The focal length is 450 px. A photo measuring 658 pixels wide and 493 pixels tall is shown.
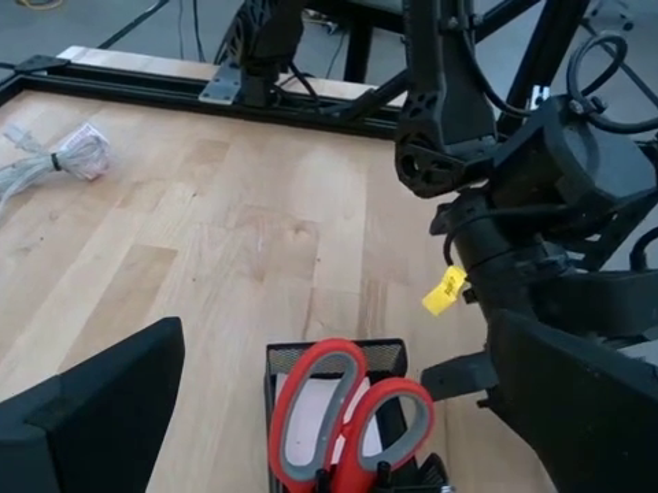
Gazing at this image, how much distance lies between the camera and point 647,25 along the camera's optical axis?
429.1 cm

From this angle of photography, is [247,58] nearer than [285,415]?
No

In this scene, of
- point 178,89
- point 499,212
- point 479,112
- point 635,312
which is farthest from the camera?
point 178,89

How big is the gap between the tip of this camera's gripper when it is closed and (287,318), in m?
0.295

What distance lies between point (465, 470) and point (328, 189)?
0.336 m

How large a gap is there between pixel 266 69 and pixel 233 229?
0.912 ft

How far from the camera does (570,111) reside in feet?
0.887

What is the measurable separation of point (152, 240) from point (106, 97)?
32.6 centimetres

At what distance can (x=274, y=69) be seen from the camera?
0.630 metres

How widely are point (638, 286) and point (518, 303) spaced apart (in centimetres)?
6.2

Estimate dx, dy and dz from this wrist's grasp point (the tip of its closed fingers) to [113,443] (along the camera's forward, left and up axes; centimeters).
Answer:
(-3.9, 3.7, -1.3)

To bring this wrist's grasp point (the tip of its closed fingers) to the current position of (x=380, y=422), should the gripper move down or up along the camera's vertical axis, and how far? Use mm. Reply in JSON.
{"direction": "down", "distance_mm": 109}

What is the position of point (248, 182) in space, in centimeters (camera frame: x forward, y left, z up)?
(53.7, 9.9, 7.8)

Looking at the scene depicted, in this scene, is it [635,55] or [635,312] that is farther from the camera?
[635,55]

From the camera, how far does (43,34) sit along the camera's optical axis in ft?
9.470

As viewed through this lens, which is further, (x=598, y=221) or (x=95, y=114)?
(x=95, y=114)

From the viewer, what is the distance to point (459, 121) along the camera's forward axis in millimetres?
337

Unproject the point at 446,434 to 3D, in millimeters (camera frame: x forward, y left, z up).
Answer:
(340, -87, -142)

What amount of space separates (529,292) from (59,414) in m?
0.283

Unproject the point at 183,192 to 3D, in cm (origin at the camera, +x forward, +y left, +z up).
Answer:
(50.8, 17.2, 6.4)

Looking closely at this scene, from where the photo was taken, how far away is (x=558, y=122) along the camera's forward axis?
0.862ft

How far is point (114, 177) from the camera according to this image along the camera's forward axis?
0.514m

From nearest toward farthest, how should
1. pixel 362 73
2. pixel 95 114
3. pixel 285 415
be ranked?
1. pixel 285 415
2. pixel 95 114
3. pixel 362 73

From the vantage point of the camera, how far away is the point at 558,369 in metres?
0.085

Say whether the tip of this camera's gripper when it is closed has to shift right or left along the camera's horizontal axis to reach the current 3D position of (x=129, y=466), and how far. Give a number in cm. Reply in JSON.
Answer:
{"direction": "left", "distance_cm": 3.6}

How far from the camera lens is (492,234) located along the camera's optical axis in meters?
0.305

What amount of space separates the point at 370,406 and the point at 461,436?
175 mm
